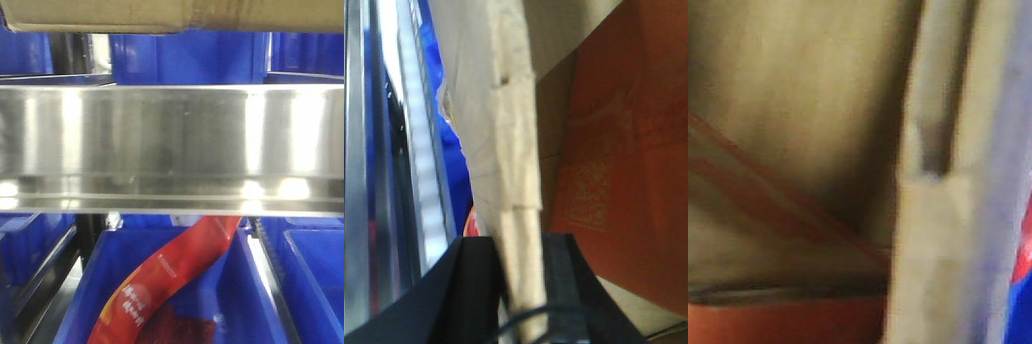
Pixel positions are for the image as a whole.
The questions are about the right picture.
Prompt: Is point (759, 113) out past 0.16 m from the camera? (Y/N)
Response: Y

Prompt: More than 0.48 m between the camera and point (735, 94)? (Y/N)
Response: N

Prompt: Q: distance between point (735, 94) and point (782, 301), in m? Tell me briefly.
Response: Somewhere around 0.139 m.

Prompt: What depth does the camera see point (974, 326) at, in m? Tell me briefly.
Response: Around 0.090 m.

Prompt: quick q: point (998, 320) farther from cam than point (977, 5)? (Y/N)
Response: Y

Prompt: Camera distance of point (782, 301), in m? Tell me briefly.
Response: Roughly 0.153 m from the viewpoint.

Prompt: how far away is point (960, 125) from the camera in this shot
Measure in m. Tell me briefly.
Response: About 0.084 m from the camera.

